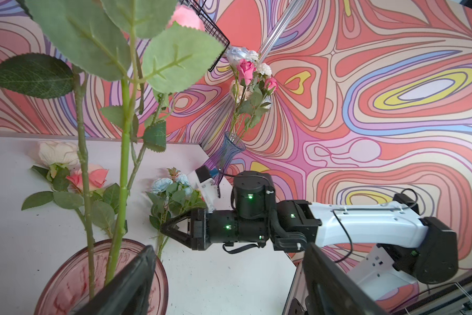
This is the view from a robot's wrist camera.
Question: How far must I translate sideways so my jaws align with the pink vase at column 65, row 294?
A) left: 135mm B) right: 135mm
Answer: A

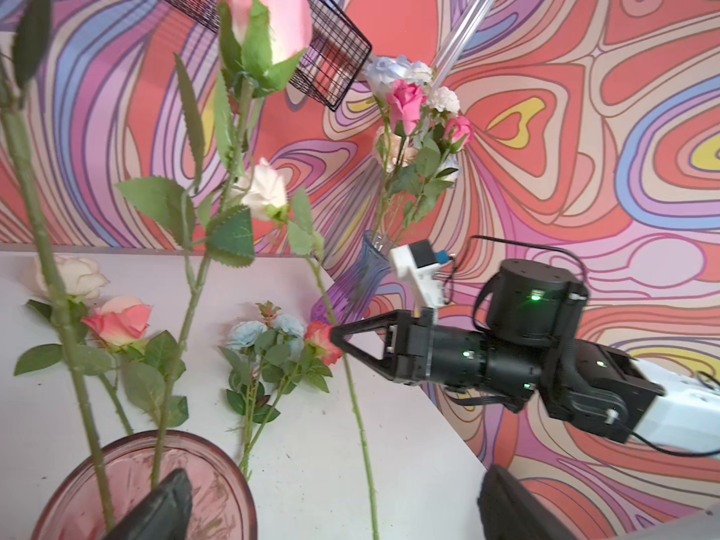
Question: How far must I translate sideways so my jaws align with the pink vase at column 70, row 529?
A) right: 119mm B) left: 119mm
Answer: B

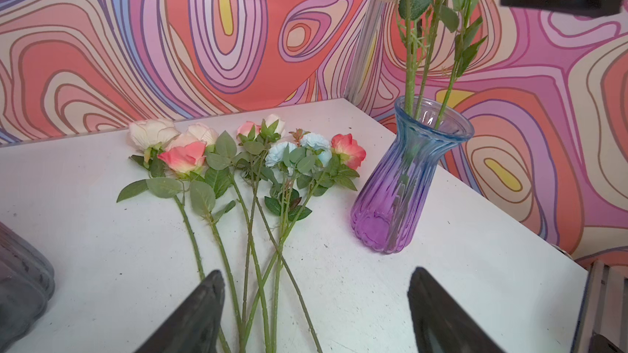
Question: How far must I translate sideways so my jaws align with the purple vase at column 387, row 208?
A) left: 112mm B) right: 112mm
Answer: B

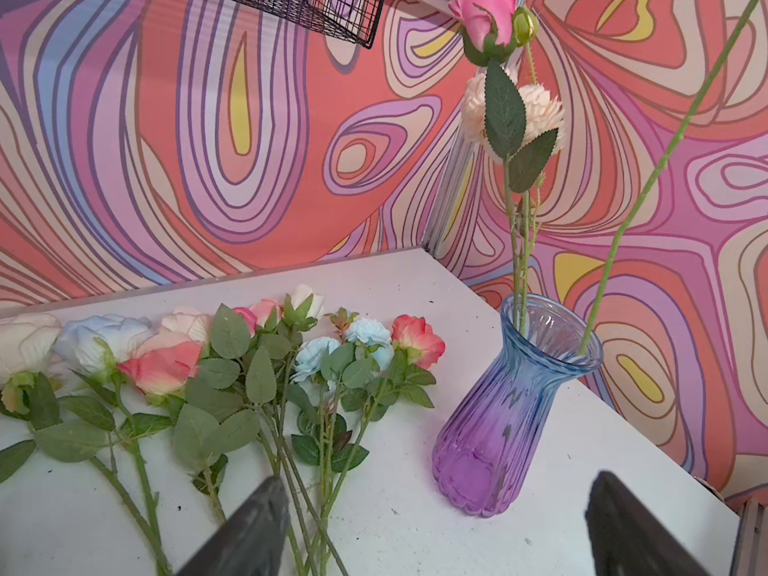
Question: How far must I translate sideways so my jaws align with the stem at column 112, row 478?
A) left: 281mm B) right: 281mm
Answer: A

